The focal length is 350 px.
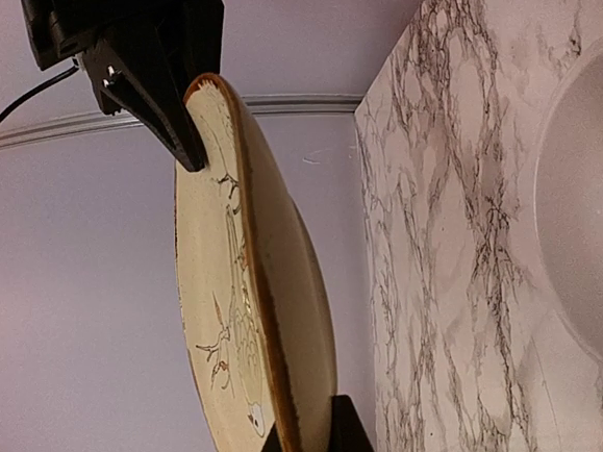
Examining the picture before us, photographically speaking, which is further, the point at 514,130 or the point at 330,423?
the point at 514,130

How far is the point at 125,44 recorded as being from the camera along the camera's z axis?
109 millimetres

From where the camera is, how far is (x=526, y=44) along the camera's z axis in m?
0.182

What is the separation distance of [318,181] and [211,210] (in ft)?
1.640

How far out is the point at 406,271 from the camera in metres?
0.439

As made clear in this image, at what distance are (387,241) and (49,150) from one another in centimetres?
70.7

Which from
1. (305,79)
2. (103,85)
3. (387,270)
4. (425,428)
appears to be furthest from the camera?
(305,79)

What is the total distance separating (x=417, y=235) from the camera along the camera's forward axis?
1.309 feet

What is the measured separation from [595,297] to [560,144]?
0.208ft

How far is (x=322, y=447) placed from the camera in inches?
2.61

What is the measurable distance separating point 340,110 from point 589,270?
61.1 centimetres

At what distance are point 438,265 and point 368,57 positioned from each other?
0.359 metres

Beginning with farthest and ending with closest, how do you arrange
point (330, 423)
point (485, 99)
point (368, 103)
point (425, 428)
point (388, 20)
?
point (368, 103)
point (388, 20)
point (425, 428)
point (485, 99)
point (330, 423)

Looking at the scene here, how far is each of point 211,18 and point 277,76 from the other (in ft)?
1.547

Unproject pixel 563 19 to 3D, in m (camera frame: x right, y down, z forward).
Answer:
(0.155, -0.124, 0.144)

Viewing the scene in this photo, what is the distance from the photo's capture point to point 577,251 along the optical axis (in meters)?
0.114

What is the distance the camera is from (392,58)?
16.81 inches

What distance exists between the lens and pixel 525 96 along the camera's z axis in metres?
0.195

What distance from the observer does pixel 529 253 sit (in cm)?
20.7

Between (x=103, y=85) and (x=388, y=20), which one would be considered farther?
(x=388, y=20)

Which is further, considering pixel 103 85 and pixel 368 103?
pixel 368 103

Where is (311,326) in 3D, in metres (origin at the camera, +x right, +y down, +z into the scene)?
(0.002, 0.022, 0.074)

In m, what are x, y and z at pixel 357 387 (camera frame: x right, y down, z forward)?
(0.105, 0.307, 0.614)
